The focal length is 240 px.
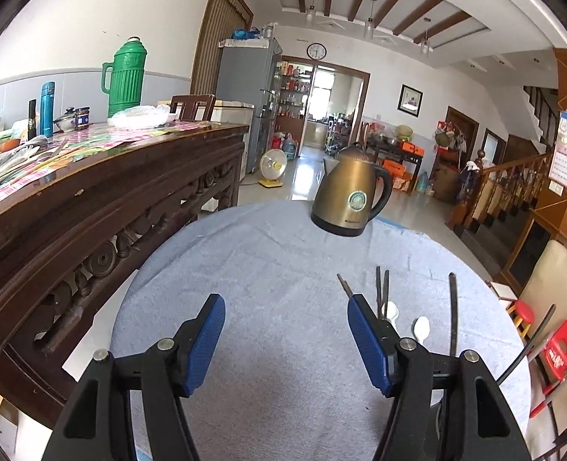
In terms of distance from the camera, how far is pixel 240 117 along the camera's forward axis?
6.436 feet

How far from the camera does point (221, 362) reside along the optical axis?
0.254 meters

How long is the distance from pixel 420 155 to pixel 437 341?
13.406 feet

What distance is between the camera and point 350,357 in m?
0.288

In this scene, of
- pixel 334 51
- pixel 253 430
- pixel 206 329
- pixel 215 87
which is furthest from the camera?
pixel 334 51

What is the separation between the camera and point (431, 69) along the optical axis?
3183 mm

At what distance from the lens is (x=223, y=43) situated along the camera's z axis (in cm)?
216.9

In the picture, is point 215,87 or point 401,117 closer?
point 215,87

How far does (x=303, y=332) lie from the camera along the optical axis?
0.319 metres

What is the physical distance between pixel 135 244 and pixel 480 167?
348.7cm

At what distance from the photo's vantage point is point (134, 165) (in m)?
0.303

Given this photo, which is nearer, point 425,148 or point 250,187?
point 250,187

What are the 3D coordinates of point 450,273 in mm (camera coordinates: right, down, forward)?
(462, 114, 522)

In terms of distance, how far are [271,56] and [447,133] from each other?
388.5 centimetres

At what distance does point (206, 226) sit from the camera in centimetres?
53.3

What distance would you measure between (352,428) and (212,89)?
122.52 inches

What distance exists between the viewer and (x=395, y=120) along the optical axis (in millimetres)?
3922

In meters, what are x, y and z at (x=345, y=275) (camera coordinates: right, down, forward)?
(0.124, 0.090, 0.454)

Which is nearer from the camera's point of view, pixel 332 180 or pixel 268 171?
pixel 332 180

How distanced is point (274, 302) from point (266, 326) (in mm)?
51

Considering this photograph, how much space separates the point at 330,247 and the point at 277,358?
12.47 inches

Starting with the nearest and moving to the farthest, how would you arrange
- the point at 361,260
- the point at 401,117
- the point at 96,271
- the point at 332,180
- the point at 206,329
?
1. the point at 206,329
2. the point at 96,271
3. the point at 361,260
4. the point at 332,180
5. the point at 401,117

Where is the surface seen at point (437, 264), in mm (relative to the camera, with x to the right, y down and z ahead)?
(434, 93, 552)
